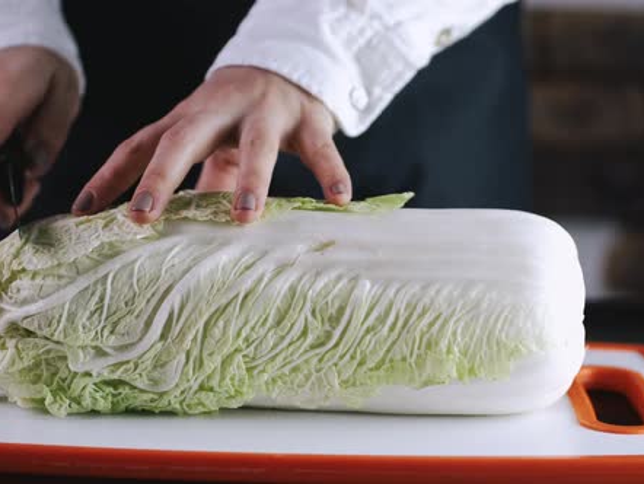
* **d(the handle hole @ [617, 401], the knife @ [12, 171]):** 337 millimeters
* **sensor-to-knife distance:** 845 millimeters
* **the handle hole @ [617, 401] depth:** 788 millimeters
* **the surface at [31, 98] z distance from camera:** 865 millimeters
